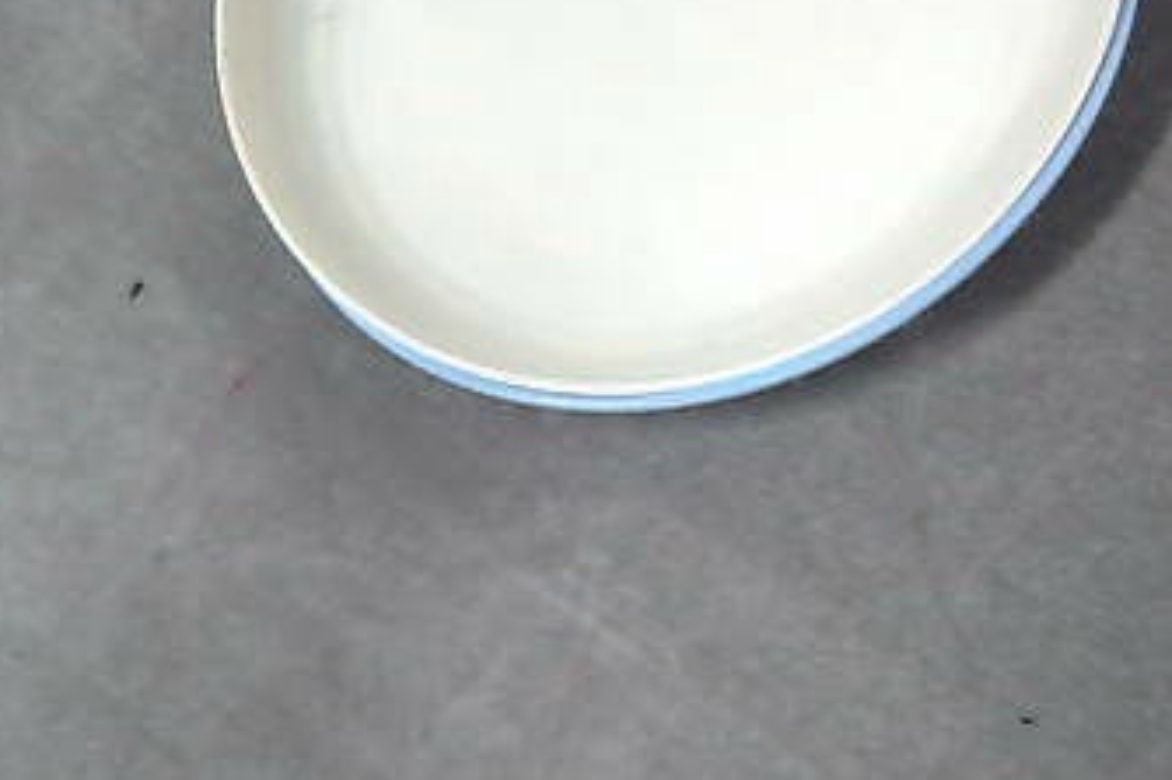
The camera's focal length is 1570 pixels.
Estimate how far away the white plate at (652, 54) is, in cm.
35.2
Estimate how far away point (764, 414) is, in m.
0.34
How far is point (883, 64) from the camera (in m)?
0.35
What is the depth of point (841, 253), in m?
0.34
